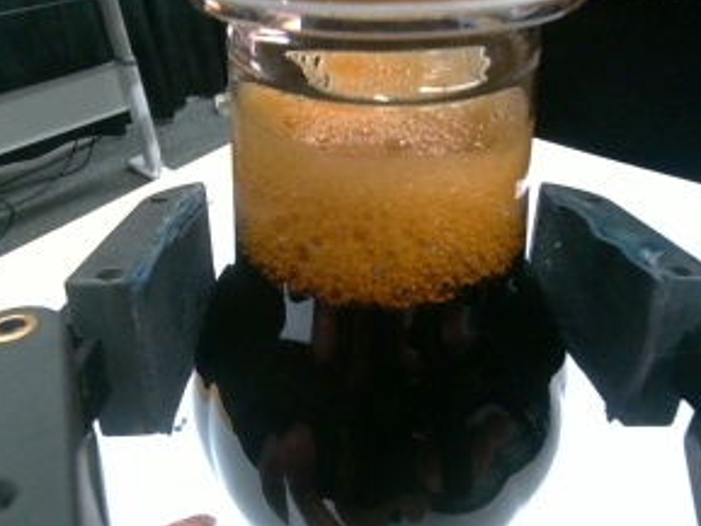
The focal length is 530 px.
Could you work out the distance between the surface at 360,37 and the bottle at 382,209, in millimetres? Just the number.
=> 24
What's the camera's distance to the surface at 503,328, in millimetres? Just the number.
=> 91
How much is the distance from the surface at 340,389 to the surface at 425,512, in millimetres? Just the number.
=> 25
